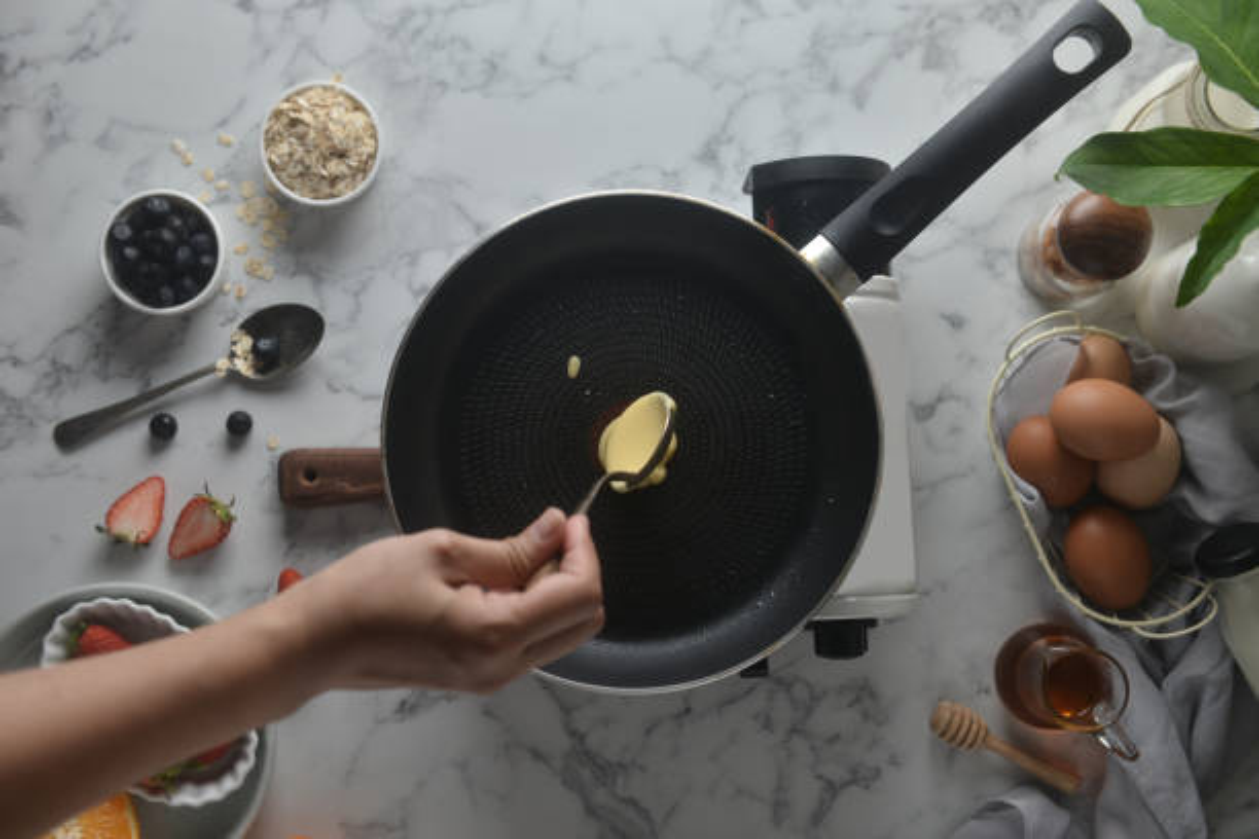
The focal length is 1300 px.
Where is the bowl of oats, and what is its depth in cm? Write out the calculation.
Position in the image: (321, 144)
Edges: (317, 206), (326, 83)
Apparent size = √((326 − 317)² + (206 − 83)²) = 123 px
Real size ≈ 7.4 cm
Distance = focal length × real size ÷ apparent size = 1300 × 7.4 ÷ 123 = 78.2 cm
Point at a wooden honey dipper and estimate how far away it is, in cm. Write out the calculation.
Position in the image: (978, 735)
Edges: (932, 712), (1078, 788)
Apparent size = √((1078 − 932)² + (788 − 712)²) = 165 px
Real size ≈ 9.8 cm
Distance = focal length × real size ÷ apparent size = 1300 × 9.8 ÷ 165 = 77.2 cm
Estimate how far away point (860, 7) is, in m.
0.815
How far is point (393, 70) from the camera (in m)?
0.811
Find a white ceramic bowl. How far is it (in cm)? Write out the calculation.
Position in the image: (138, 634)
Edges: (83, 603), (227, 794)
Apparent size = √((227 − 83)² + (794 − 603)²) = 239 px
Real size ≈ 13.4 cm
Distance = focal length × real size ÷ apparent size = 1300 × 13.4 ÷ 239 = 72.9 cm
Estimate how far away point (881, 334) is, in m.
0.737
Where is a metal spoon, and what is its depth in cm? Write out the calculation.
Position in the image: (256, 325)
Edges: (54, 439), (321, 319)
Apparent size = √((321 − 54)² + (439 − 319)²) = 293 px
Real size ≈ 17.7 cm
Distance = focal length × real size ÷ apparent size = 1300 × 17.7 ÷ 293 = 78.5 cm
